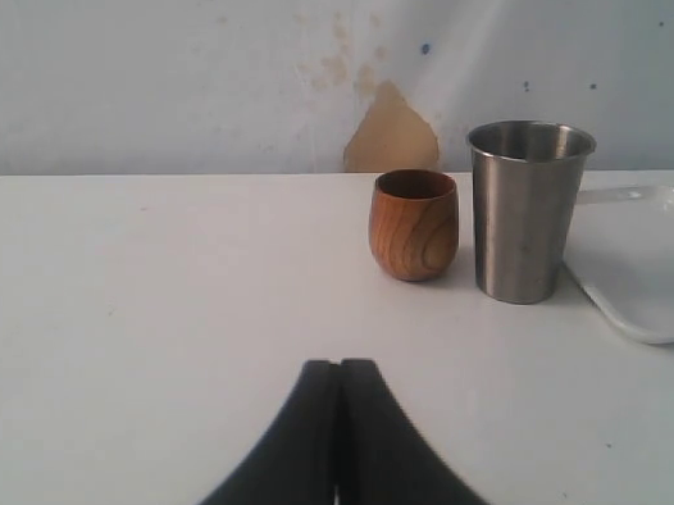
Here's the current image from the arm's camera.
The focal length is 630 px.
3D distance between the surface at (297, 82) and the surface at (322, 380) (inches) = 25
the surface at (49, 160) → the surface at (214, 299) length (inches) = 16
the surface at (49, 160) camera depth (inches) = 30
